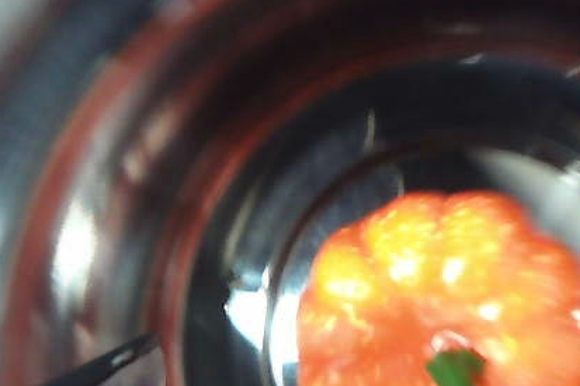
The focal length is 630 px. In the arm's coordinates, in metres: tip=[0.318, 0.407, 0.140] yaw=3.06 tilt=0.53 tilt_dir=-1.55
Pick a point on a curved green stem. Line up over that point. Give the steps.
Curved green stem: pixel (455, 379)
Where the gripper would land: (387, 349)
Gap right in the picture ≈ 0.016 m
Gap up in the picture ≈ -0.006 m
Picture right, in the arm's axes = (cos(yaw), sin(yaw)) = (cos(3.06), sin(3.06)) = (-0.997, 0.082)
Picture up, in the arm's axes = (-sin(yaw), cos(yaw)) = (-0.082, -0.997)
Move = gap right × picture right + gap up × picture up = 0.016 × (-0.997, 0.082) + (-0.006) × (-0.082, -0.997) = (-0.015, 0.007) m
New position = tip + move = (0.318, 0.407) + (-0.015, 0.007) = (0.303, 0.414) m
Length of the move = √((-0.015)² + 0.007²) = 0.017 m
Lined up before the move (within 0.02 m)? 0.017 < 0.02, so yes
